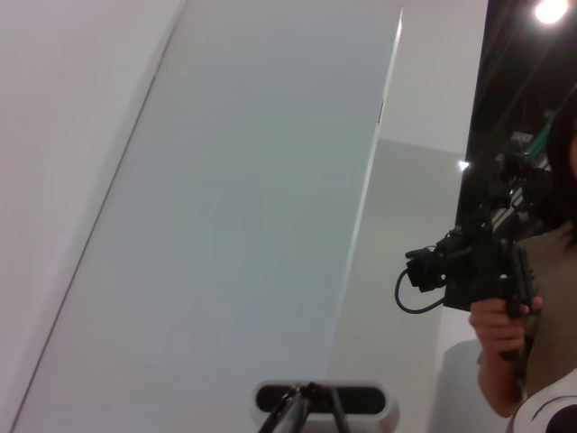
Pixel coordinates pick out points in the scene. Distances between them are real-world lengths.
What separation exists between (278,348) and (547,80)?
11.687 ft

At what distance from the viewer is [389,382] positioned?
1574mm

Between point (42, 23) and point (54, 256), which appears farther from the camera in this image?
point (54, 256)

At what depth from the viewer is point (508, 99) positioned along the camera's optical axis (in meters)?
3.955

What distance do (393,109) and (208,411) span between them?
1.480 meters

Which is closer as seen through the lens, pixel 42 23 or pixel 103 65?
pixel 42 23

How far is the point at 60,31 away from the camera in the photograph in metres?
0.659

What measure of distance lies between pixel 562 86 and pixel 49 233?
3716mm

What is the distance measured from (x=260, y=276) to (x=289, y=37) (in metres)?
0.414

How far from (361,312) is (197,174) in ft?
3.117

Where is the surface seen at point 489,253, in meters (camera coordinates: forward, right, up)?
(0.763, 0.285, -0.047)

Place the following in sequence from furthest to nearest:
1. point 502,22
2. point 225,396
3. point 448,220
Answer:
1. point 502,22
2. point 448,220
3. point 225,396

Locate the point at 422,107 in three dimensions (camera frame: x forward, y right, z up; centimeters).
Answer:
(196.4, 49.8, 39.7)

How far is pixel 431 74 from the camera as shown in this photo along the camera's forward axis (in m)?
2.013

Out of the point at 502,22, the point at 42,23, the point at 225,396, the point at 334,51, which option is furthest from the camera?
the point at 502,22

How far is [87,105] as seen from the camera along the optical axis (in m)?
0.745

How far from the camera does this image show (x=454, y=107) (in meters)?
1.961

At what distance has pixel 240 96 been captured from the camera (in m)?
0.887

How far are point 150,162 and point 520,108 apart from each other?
3.731m

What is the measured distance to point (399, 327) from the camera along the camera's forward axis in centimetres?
163.0

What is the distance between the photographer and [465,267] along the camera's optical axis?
791 mm

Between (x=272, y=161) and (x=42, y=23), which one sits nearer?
(x=42, y=23)

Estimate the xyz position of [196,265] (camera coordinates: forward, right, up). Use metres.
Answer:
(0.795, -0.124, -0.067)
